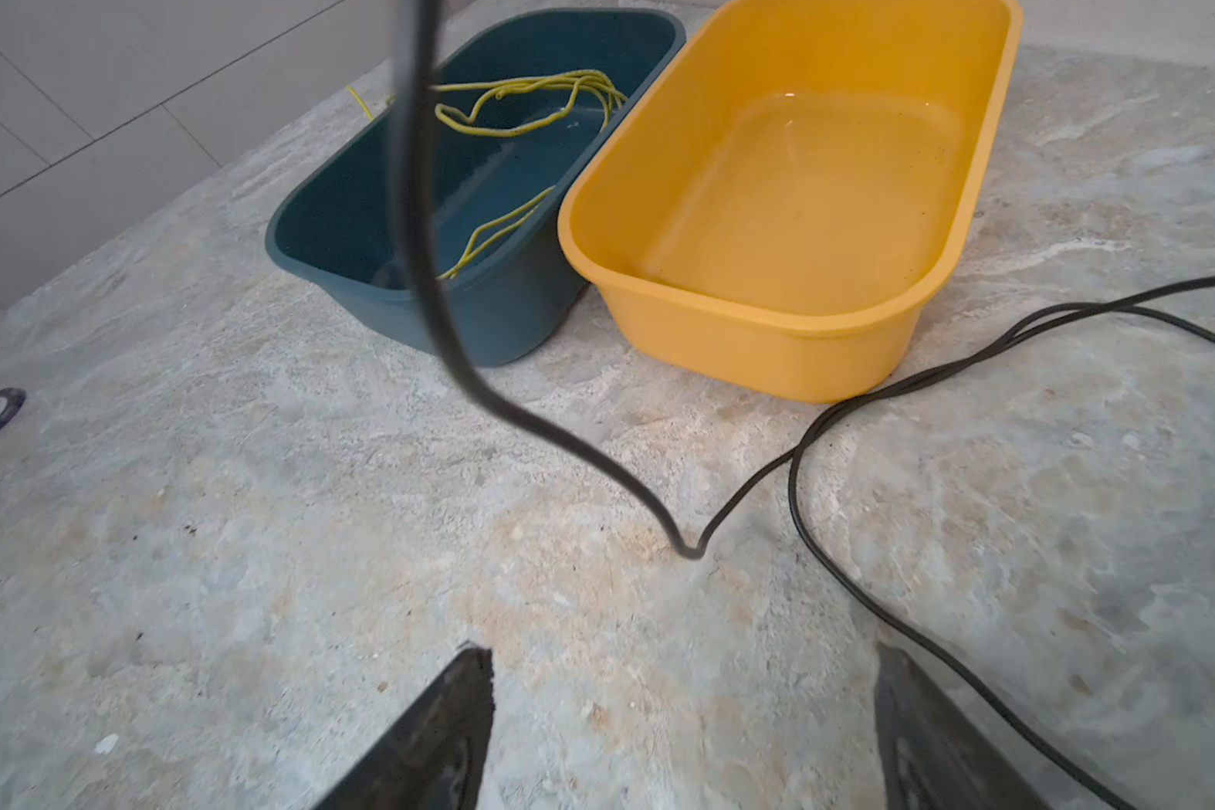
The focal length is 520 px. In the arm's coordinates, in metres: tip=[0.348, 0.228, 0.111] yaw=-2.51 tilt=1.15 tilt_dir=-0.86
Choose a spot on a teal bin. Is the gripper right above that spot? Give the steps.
Teal bin: at (495, 324)
Going straight down, the gripper lands at: (728, 746)
Offset right in the picture ≈ -0.094 m
Offset up in the picture ≈ 0.153 m
Picture right, in the arm's axes = (cos(yaw), sin(yaw)) = (cos(-2.51), sin(-2.51)) = (-0.807, -0.590)
Picture up, in the arm's axes = (-sin(yaw), cos(yaw)) = (0.590, -0.807)
Move = offset right × picture right + offset up × picture up = -0.094 × (-0.807, -0.590) + 0.153 × (0.590, -0.807) = (0.166, -0.068) m
New position = tip + move = (0.348, 0.228) + (0.166, -0.068) = (0.514, 0.160) m
Length of the move = √(0.166² + (-0.068)²) = 0.179 m
Lined up (within 0.02 m)? 0.179 ≥ 0.02, so no
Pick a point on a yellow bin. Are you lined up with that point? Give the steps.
Yellow bin: at (767, 349)
Going straight down, the gripper lands at: (728, 746)
Offset right in the picture ≈ 0.028 m
Offset up in the picture ≈ 0.107 m
Picture right, in the arm's axes = (cos(yaw), sin(yaw)) = (cos(-2.51), sin(-2.51)) = (-0.807, -0.590)
Picture up, in the arm's axes = (-sin(yaw), cos(yaw)) = (0.590, -0.807)
Move = offset right × picture right + offset up × picture up = 0.028 × (-0.807, -0.590) + 0.107 × (0.590, -0.807) = (0.041, -0.103) m
New position = tip + move = (0.348, 0.228) + (0.041, -0.103) = (0.389, 0.125) m
Length of the move = √(0.041² + (-0.103)²) = 0.111 m
Lined up (within 0.02 m)? 0.111 ≥ 0.02, so no
